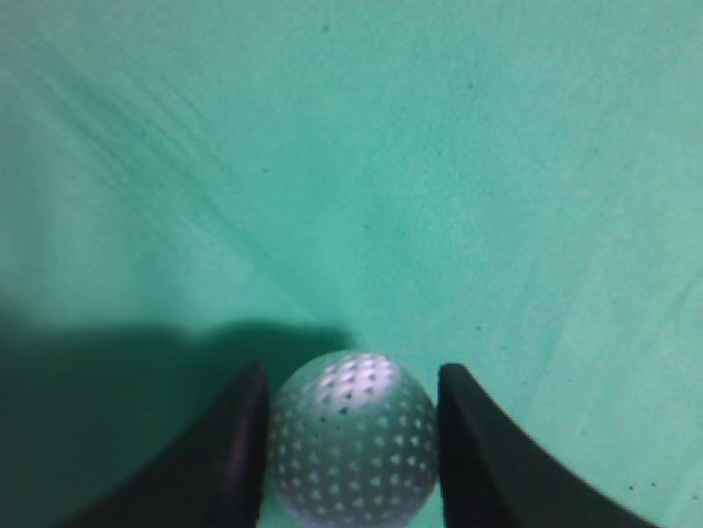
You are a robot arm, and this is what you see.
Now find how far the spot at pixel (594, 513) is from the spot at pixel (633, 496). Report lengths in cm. Somewhere around 11.2 centimetres.
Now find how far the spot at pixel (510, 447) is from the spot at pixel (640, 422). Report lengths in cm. Somewhere around 10.1 centimetres.
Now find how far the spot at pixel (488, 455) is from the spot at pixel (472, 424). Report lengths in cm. Somewhere around 0.9 centimetres.
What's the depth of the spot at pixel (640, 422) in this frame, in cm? About 16.1 centimetres from the camera.
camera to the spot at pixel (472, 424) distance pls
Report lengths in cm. 9.0 centimetres or so.
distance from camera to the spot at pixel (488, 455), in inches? 3.2 inches, roughly.
